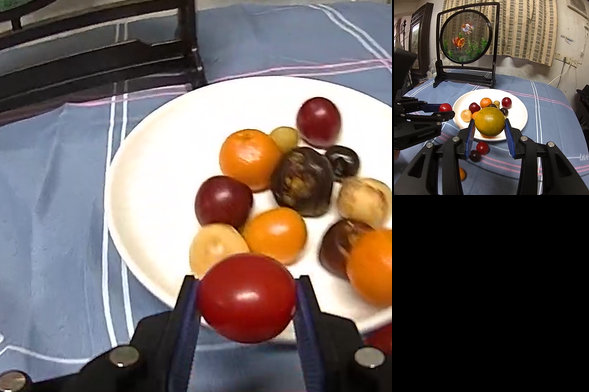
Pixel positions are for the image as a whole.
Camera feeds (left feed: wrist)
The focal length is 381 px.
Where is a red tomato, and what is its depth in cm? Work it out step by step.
Position in the image: (246, 299)
Edge pixels: (197, 297), (296, 297)
Size in the image = 296 - 197 = 99 px
True size ≈ 2.9 cm
Distance = focal length * true size / size in the image = 381 * 2.9 / 99 = 11.2 cm
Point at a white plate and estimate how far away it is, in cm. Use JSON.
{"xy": [147, 180], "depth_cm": 28.0}
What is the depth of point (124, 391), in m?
0.07
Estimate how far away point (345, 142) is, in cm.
32.4
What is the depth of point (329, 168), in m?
0.25
